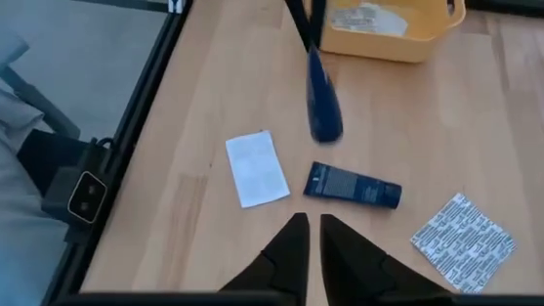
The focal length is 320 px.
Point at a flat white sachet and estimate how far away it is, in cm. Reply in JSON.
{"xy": [257, 168], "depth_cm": 37.2}
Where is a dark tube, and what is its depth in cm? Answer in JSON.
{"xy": [353, 186], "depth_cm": 35.0}
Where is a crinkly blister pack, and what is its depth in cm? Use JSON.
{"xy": [463, 242], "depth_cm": 34.8}
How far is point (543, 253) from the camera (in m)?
0.348
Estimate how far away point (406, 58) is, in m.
0.444
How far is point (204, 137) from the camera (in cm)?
38.8
